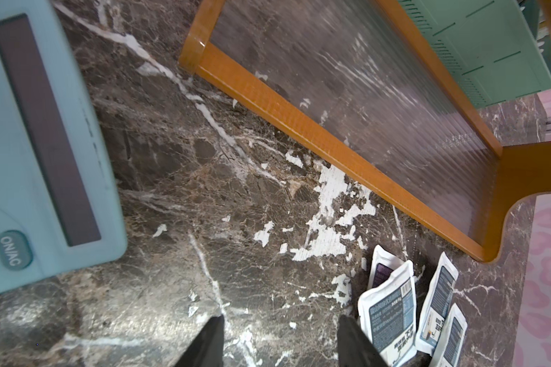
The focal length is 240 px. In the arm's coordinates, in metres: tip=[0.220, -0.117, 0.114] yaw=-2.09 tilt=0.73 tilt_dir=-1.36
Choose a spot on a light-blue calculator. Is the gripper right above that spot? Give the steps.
Light-blue calculator: pixel (25, 149)
Where the gripper would land: (208, 266)
Error right in the picture ~ -0.090 m
Error up in the picture ~ 0.071 m
Picture right, in the arm's axes = (cos(yaw), sin(yaw)) = (cos(-2.09), sin(-2.09)) = (-0.496, -0.868)
Picture up, in the arm's axes = (-sin(yaw), cos(yaw)) = (0.868, -0.496)
Move = error right * picture right + error up * picture up = -0.090 * (-0.496, -0.868) + 0.071 * (0.868, -0.496) = (0.106, 0.043) m
New position = tip + move = (0.220, -0.117) + (0.106, 0.043) = (0.326, -0.074) m
Length of the move = sqrt(0.106**2 + 0.043**2) = 0.114 m
Lined up (within 0.02 m)? 0.114 >= 0.02, so no
